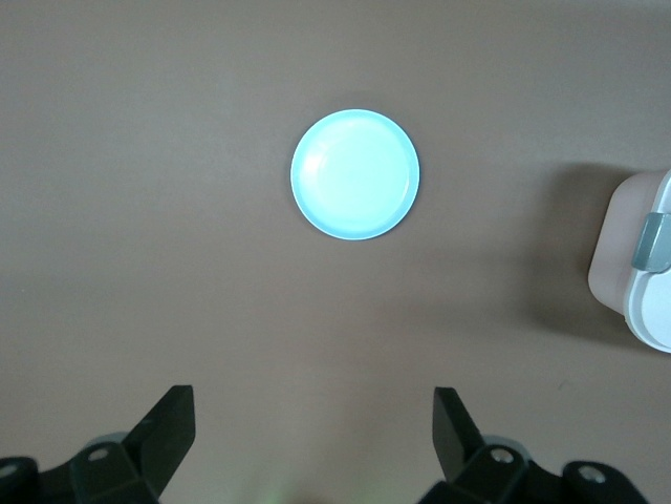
- Estimate depth: pixel (370,203). I need it in cm. Answer in a sentence.
- Judging by eye, pixel (370,203) is 60.2 centimeters from the camera.
- Is pixel (547,393) out past 30 centimeters from the camera? Return a boolean.
- true
- How far is pixel (547,393) away from pixel (73,226) in cm? Answer in a sentence.
- The vector from pixel (547,393) to pixel (73,226) has a length of 79.6 centimeters.
- In three-dimensional space, how far apart are pixel (157,316) and pixel (107,80) in cm? Answer in a sentence.
- The real-world distance between pixel (157,316) and pixel (107,80) is approximately 36.7 centimeters.
